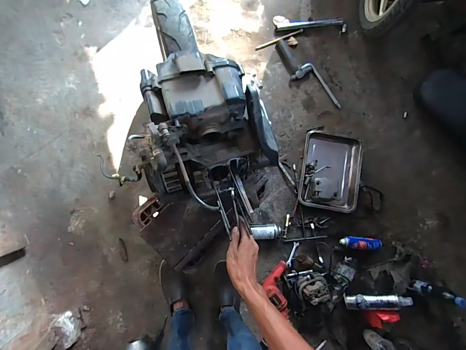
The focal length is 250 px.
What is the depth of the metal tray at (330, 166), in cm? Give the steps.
Edge pixels: (337, 135), (326, 209)
Physical span ≈ 35.5 cm
Span in pixels = √((337 - 326)² + (209 - 135)²) = 75 px
Distance = focal length · physical span / span in pixels = 250 · 35.5 / 75 = 118.3 cm
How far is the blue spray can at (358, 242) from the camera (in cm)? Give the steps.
Edge pixels: (338, 241), (382, 245)
Physical span ≈ 20.0 cm
Span in pixels = √((382 - 338)² + (245 - 241)²) = 44 px
Distance = focal length · physical span / span in pixels = 250 · 20.0 / 44 = 113.6 cm
